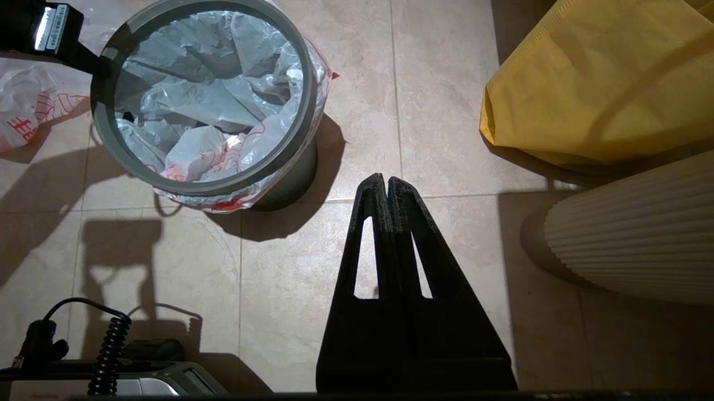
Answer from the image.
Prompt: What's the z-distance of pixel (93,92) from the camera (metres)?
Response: 0.423 m

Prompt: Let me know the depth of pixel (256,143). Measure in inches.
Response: 16.8 in

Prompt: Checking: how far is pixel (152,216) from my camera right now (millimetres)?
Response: 672 mm

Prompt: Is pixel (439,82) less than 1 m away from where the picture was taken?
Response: yes

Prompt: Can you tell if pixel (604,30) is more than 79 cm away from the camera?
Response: no

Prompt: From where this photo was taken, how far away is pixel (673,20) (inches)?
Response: 13.8 in

